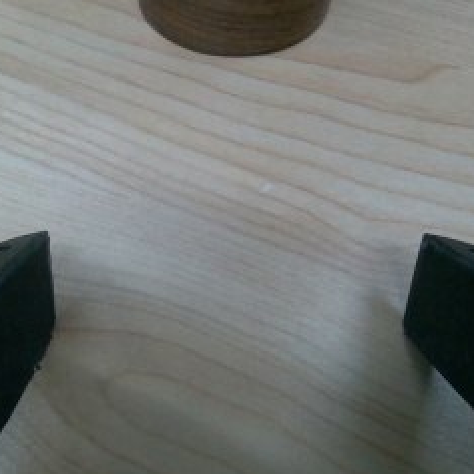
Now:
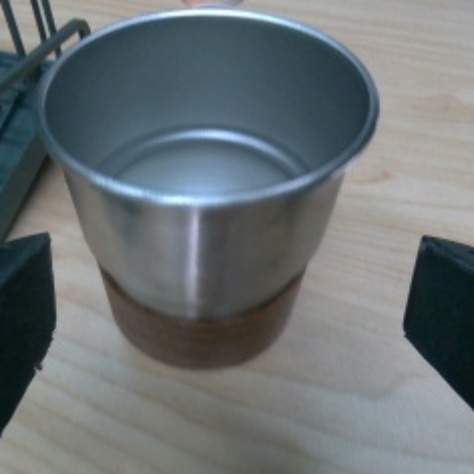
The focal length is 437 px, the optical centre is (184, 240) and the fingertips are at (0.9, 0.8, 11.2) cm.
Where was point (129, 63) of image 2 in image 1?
out of view
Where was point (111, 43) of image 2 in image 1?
out of view
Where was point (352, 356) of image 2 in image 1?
[387, 51]
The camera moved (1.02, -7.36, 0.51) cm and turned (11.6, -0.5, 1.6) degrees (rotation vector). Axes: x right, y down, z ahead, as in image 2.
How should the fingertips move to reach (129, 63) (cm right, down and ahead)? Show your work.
Match in image 1: out of view, so can't triangulate
Depth: about 12.4 cm
Right of the camera = (x - centre x) * depth / focal length = (129 - 184) * 12.4 / 437 = -1.6 cm
Down from the camera = (y - centre y) * depth / focal length = (63 - 240) * 12.4 / 437 = -5.0 cm
From the fingertips = (right, down, depth) - fingertips = (-1.6, -5.0, 12.4) - (0.9, 0.8, 11.2) = (-2.5, -5.8, 1.2) cm
Between the fingers? no
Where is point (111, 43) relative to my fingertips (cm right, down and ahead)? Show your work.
Match in image 1: out of view, so can't triangulate
Depth: about 11.7 cm
Right of the camera = (x - centre x) * depth / focal length = (111 - 184) * 11.7 / 437 = -2.0 cm
Down from the camera = (y - centre y) * depth / focal length = (43 - 240) * 11.7 / 437 = -5.3 cm
From the fingertips = (right, down, depth) - fingertips = (-2.0, -5.3, 11.7) - (0.9, 0.8, 11.2) = (-2.9, -6.1, 0.5) cm
Between the fingers? no
